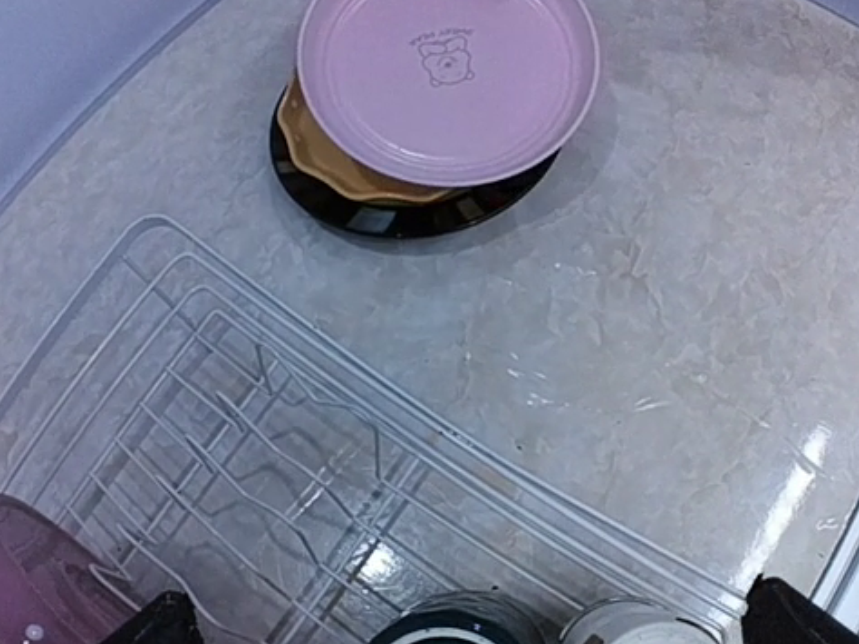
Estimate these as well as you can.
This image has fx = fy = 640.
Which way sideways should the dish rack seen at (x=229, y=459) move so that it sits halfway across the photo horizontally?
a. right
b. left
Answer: a.
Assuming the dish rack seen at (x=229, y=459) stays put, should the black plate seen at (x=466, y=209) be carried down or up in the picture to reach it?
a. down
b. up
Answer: a.
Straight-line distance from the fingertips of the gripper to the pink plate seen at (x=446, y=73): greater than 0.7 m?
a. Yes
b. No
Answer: b.
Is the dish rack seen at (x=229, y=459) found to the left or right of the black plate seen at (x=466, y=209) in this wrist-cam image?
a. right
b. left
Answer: b.
